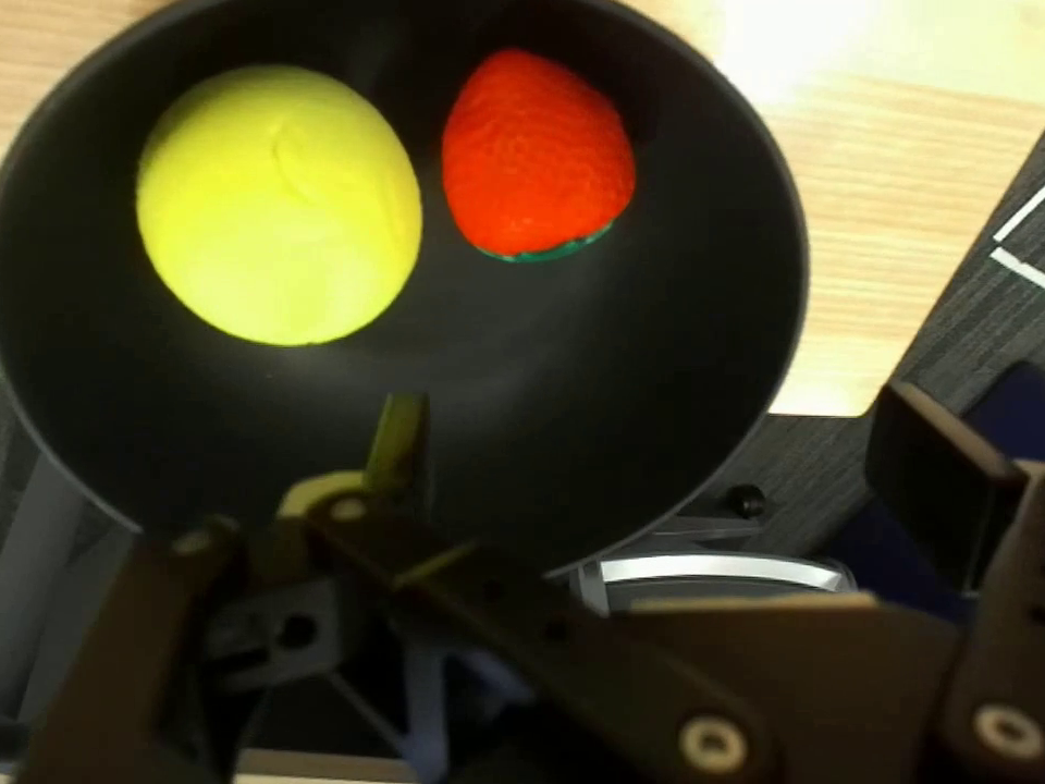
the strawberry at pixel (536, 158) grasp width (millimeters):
42
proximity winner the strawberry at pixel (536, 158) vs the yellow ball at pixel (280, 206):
yellow ball
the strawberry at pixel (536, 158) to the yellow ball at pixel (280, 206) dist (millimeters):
55
